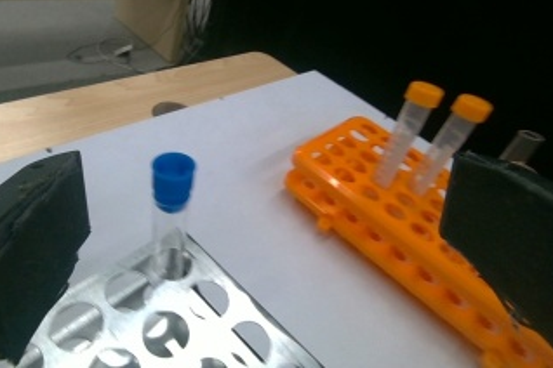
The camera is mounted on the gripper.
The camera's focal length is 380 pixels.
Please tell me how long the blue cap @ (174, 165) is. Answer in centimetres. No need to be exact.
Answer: 2
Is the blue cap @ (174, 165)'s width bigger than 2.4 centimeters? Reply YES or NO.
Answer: NO
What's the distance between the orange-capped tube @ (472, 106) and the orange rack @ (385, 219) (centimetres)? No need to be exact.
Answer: 10
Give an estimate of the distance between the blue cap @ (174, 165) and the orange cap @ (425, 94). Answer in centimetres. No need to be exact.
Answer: 20
